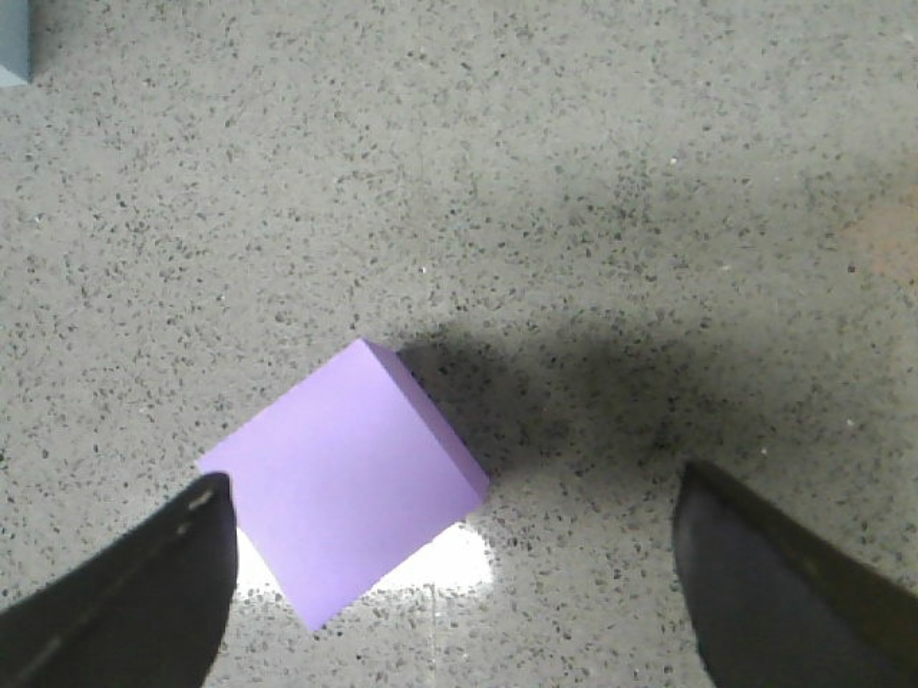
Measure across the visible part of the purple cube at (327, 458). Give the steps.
Real size ≈ 5.7 cm
Opposite edges: (282, 397), (403, 559)
Apparent size = sqrt((403 - 282)^2 + (559 - 397)^2) = 202 px
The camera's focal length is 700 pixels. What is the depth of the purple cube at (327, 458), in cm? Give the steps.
Distance from the camera = focal length * real size / apparent size = 700 * 5.7 / 202 = 19.8 cm
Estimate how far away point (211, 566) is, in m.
0.102
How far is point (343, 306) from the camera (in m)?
0.268
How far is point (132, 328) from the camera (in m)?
0.274
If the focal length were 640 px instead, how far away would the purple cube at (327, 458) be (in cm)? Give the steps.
Distance from the camera = focal length * real size / apparent size = 640 * 5.7 / 202 = 18.1 cm
